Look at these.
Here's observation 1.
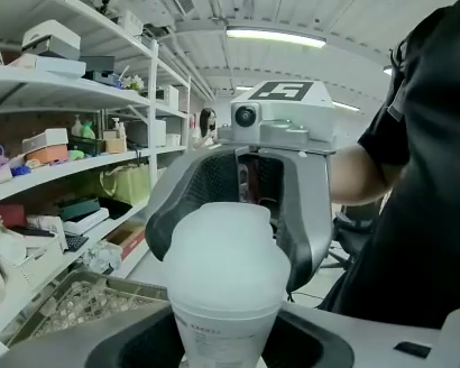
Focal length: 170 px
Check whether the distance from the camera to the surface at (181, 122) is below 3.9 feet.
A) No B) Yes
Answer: A)
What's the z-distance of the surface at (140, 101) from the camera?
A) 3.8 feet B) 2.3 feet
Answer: A)
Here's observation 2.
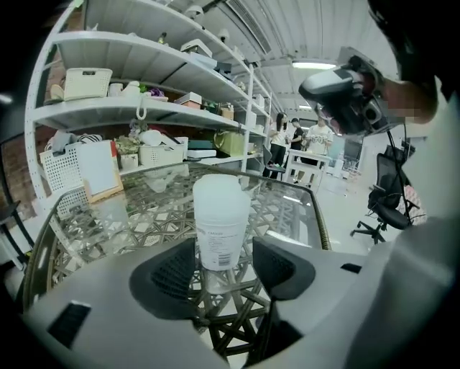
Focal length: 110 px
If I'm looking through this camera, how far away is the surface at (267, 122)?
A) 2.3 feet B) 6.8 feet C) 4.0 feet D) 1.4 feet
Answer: B)
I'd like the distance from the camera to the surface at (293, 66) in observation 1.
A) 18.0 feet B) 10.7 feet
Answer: B)
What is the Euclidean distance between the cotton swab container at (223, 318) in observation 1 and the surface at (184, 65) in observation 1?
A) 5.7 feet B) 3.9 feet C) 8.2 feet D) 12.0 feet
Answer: D)
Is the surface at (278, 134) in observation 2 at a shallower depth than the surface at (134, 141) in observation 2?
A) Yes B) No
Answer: B)
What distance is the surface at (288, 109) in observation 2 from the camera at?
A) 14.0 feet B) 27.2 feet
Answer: A)
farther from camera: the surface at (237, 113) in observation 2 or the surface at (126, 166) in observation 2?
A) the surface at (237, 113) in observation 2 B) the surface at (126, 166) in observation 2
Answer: A)
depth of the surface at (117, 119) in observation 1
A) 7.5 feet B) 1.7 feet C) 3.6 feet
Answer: C)
